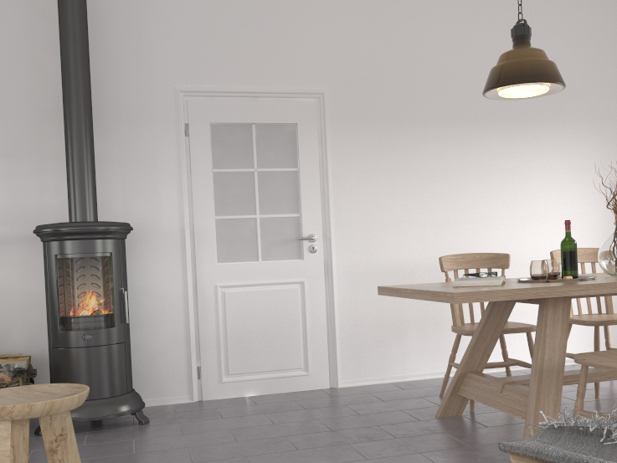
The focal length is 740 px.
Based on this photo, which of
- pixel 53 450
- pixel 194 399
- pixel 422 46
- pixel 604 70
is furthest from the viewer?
pixel 604 70

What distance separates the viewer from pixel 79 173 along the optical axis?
4390mm

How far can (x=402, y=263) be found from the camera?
5307 millimetres

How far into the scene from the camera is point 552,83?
3579mm

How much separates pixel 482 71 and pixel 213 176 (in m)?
2.15

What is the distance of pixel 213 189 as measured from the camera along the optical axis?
504 centimetres

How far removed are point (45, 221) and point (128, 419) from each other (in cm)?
136

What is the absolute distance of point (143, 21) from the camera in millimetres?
4963

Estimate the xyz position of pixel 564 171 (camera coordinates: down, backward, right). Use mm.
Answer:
(-464, -5649, 1968)

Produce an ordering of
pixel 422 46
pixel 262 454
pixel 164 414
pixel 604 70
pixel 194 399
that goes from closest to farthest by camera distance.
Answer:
pixel 262 454, pixel 164 414, pixel 194 399, pixel 422 46, pixel 604 70

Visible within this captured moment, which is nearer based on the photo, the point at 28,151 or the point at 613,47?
the point at 28,151

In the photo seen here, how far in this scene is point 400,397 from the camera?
4.69 meters

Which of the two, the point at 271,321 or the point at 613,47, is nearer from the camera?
the point at 271,321

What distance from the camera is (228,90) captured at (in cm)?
506

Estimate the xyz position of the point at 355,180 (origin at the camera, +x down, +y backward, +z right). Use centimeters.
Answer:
(-36, -525, 33)

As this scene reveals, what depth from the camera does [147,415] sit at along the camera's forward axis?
14.9 feet

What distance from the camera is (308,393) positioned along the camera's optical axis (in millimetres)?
4982

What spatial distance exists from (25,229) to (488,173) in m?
3.23

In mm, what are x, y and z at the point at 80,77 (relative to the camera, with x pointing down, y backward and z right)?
(-891, -4425, -1319)

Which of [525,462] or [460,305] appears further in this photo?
[460,305]

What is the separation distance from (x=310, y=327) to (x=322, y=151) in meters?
1.23

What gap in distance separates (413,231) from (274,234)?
3.33ft

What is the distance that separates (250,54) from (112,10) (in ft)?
3.02
